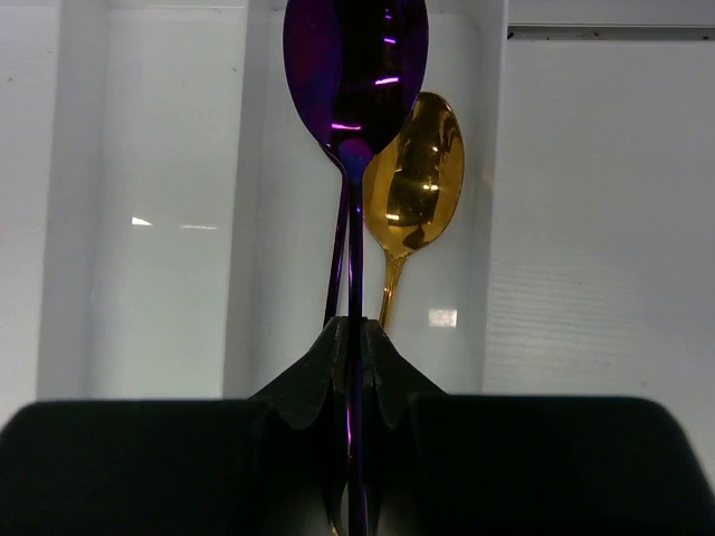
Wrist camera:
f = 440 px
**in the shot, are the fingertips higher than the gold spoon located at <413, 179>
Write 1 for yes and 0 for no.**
0

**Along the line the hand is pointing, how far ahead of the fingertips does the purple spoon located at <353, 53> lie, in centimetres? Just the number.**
4.6

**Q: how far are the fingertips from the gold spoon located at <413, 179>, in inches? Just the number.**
2.7

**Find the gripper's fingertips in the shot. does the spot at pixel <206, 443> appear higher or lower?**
lower

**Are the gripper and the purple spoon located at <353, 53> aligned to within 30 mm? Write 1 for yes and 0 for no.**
0

